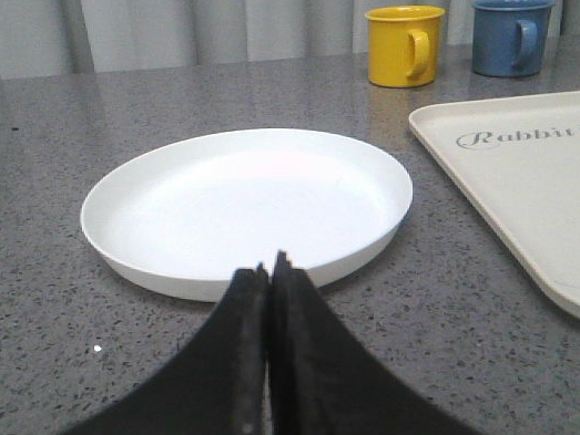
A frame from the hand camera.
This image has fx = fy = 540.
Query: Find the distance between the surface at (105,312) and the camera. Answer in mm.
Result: Around 248 mm.
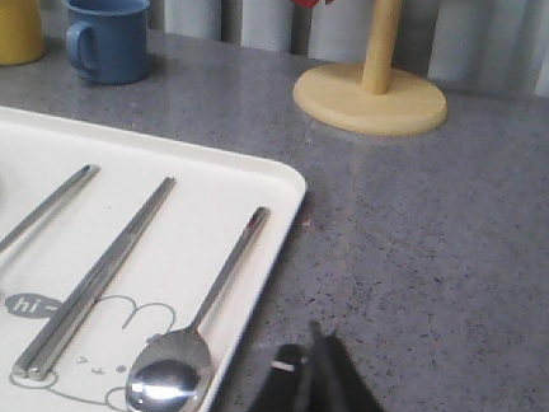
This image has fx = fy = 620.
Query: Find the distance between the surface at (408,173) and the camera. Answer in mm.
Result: Around 492 mm.
